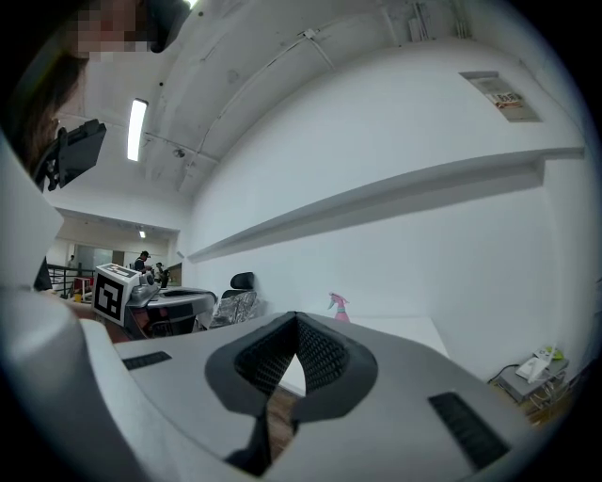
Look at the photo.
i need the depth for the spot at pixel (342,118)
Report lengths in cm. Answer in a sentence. The camera is separated from the spot at pixel (342,118) by 80.2 cm.
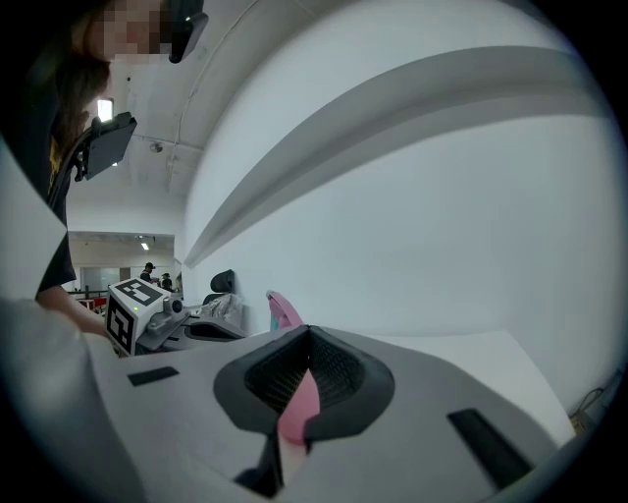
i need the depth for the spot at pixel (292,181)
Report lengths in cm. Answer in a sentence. The camera is separated from the spot at pixel (292,181) by 65.3 cm.
